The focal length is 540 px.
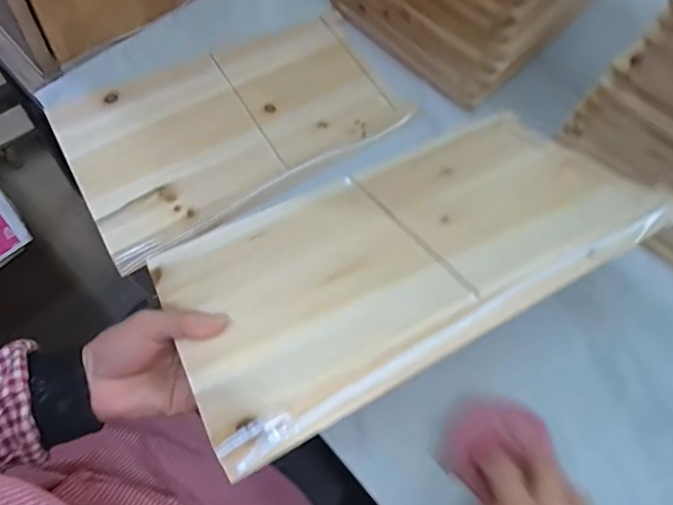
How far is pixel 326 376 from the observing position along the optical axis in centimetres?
35.8

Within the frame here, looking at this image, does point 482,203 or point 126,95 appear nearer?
point 482,203

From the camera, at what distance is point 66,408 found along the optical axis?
1.211ft

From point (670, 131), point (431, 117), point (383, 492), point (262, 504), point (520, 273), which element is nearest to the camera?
point (520, 273)

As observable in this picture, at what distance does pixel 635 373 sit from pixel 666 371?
0.099 feet

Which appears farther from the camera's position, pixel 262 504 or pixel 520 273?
pixel 262 504

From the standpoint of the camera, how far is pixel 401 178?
484 mm

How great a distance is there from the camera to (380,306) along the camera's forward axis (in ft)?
1.28

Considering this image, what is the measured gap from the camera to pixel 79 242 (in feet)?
4.01

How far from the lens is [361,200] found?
47.2 cm

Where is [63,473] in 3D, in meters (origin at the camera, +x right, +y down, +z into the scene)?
(-0.262, 0.212, 0.488)

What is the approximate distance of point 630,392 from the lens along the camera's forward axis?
544 mm

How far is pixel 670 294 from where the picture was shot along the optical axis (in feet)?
1.91

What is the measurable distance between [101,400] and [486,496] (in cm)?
30.2

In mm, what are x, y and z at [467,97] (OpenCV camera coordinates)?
(146, -179, 649)

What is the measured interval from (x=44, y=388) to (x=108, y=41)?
0.45 metres

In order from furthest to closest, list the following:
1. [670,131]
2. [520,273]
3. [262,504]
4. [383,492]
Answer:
[262,504] > [670,131] > [383,492] > [520,273]

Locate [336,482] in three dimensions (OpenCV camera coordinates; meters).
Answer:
(-0.003, 0.298, 0.710)

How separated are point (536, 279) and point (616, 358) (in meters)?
0.21

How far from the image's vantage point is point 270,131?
0.59 metres

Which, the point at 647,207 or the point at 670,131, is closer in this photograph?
the point at 647,207

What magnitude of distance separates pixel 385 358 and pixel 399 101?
37.3cm

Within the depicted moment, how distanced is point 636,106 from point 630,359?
23.2 centimetres
